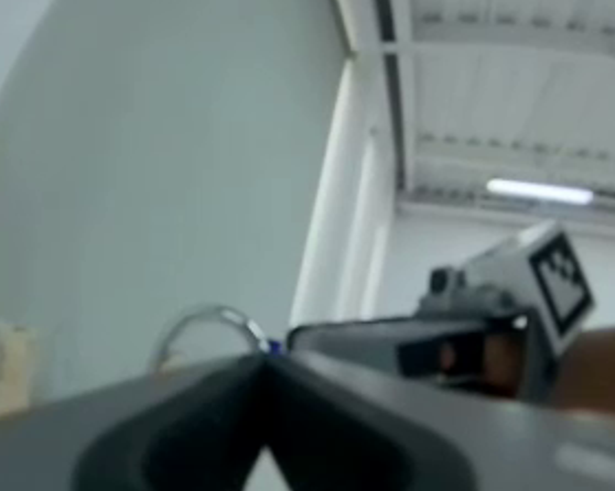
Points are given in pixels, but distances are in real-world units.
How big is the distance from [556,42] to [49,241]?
100.88 inches

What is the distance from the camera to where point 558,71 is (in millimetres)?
1972

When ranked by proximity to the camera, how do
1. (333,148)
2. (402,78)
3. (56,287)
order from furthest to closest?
(402,78) > (333,148) > (56,287)

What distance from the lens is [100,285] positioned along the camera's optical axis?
54.5 centimetres

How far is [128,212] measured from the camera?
578mm

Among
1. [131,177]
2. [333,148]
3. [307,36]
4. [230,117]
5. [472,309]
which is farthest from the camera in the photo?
[333,148]

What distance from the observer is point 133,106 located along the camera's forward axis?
1.730ft

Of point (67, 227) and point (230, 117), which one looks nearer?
point (67, 227)

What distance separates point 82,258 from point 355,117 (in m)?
1.654

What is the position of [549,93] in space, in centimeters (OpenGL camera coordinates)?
(199.7, 112.9, -224.1)

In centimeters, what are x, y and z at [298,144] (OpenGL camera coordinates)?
(-3.2, 43.1, -137.0)

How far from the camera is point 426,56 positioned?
2.167m

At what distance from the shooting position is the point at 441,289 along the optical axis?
235 millimetres

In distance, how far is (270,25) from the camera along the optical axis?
94.9 cm

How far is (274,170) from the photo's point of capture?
3.881ft

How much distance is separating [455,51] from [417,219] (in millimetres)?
3073

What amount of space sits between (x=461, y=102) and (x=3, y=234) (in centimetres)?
317.2

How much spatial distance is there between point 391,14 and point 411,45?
0.265 metres

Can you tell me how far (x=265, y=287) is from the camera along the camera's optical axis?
4.276 feet

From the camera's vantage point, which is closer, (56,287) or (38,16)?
(38,16)

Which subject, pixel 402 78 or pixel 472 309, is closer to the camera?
pixel 472 309

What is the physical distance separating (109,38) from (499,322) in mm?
641

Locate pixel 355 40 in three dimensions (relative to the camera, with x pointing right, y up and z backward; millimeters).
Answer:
(320, 1200, -1743)
